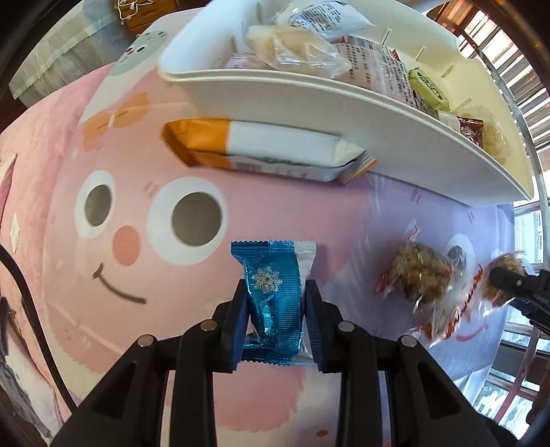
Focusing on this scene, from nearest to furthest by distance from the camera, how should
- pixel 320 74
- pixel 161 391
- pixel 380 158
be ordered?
pixel 161 391
pixel 320 74
pixel 380 158

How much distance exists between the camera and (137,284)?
14.5 cm

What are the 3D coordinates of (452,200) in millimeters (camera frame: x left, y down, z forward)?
(-185, -34, 159)

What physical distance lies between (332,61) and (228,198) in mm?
122

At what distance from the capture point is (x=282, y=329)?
0.098 meters

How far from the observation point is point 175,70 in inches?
3.13

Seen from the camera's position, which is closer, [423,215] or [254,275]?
[254,275]

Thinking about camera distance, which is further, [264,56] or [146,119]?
[146,119]

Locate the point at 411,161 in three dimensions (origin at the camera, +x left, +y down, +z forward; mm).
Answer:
(-93, -48, 115)

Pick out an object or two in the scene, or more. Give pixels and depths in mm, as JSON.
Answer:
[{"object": "white bin", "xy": [344, 113], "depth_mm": 87}, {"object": "blue foil snowflake packet", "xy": [273, 297], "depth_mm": 104}]

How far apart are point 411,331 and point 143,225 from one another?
0.248m

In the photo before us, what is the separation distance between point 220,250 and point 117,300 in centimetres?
11.0

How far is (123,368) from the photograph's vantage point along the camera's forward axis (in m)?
0.047

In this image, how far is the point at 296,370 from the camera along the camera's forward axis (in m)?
0.140

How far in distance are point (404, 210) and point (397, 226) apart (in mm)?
17

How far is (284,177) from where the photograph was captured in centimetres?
15.6

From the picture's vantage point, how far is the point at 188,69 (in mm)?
94

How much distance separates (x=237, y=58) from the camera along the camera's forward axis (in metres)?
0.115
